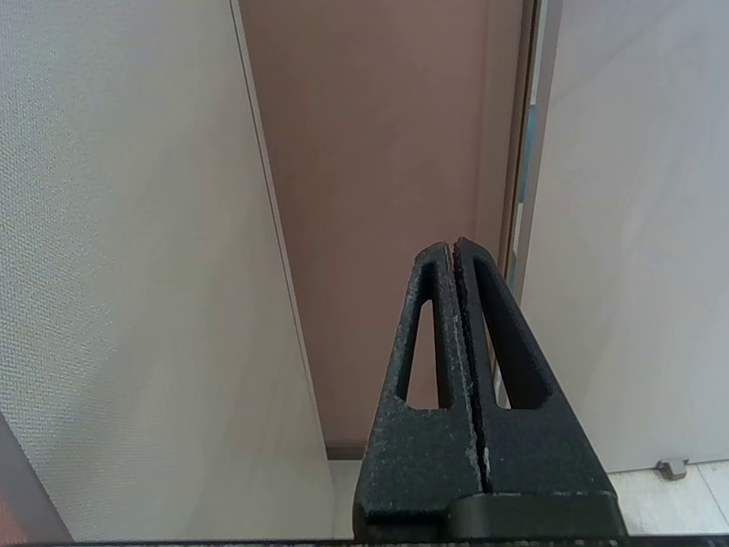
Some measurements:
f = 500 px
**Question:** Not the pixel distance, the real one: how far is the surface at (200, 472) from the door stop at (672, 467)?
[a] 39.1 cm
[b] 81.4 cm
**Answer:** b

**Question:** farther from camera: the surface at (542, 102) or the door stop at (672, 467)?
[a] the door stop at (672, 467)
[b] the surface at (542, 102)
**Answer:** a

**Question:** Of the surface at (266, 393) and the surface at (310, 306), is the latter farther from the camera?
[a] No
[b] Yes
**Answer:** b

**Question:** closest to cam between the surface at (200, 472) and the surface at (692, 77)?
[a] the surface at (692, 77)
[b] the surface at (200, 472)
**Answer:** b

